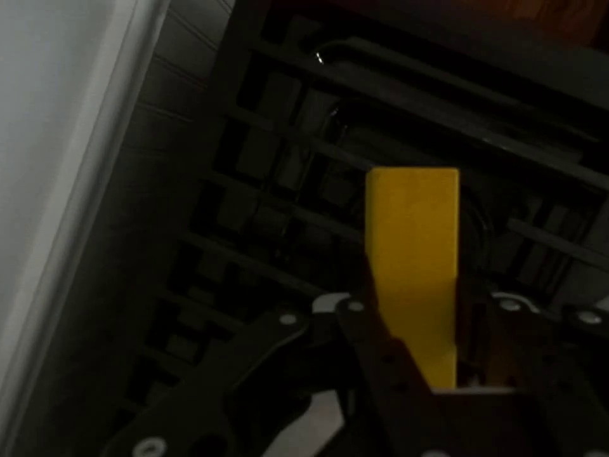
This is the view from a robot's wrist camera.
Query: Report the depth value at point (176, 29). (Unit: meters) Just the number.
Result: 0.449
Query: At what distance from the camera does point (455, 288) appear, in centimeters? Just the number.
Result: 14.9
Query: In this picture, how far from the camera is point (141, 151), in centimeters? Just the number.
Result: 47.7
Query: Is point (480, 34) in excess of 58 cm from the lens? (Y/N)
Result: N
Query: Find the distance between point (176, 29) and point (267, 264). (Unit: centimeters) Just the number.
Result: 24.8
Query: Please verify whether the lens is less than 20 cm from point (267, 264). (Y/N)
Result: N
